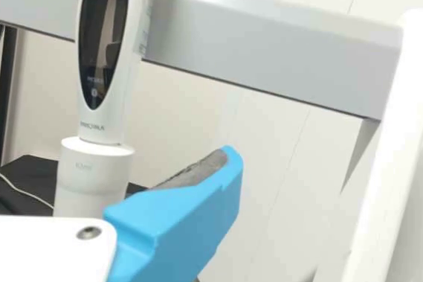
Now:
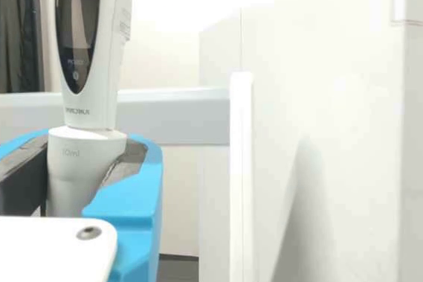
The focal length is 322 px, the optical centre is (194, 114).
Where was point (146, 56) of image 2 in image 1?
out of view
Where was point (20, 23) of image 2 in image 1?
out of view
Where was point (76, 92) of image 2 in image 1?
moved
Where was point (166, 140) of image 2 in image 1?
[281, 86]
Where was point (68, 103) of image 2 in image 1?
moved
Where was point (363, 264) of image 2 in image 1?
out of view
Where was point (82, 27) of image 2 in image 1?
moved
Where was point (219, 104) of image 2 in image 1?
[388, 54]
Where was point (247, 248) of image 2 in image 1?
[379, 278]
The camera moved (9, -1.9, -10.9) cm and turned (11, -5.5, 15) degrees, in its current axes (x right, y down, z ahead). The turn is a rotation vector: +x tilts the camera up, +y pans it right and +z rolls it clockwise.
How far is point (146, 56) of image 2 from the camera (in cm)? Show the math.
In image 1: out of view, so can't triangulate
Estimated depth ≈ 110.8 cm
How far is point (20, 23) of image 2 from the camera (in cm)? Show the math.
In image 1: out of view, so can't triangulate
Estimated depth ≈ 118.1 cm
